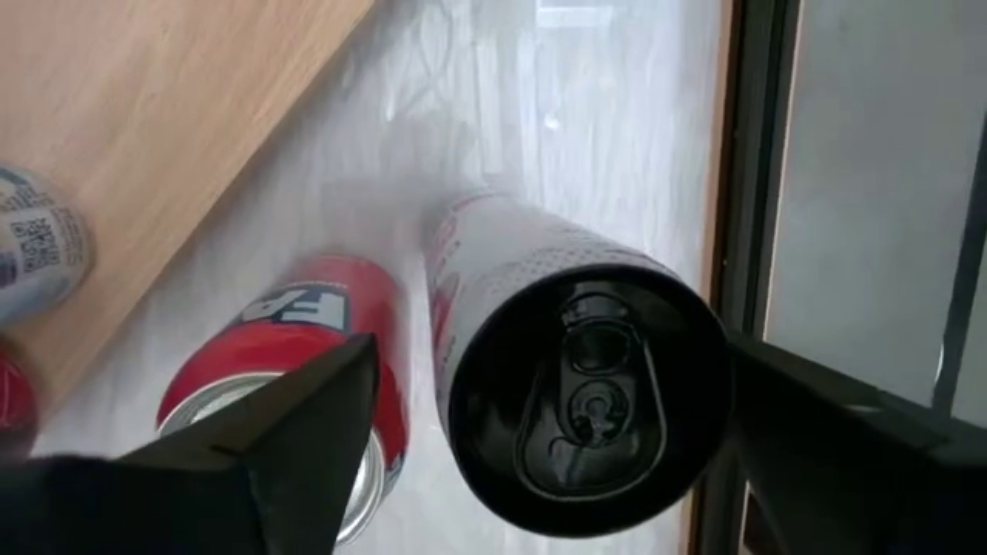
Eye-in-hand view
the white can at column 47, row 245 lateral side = left
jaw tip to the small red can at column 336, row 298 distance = 81 mm
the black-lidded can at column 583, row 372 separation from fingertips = 17 mm
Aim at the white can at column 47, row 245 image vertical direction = up
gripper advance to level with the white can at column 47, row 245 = 48 mm
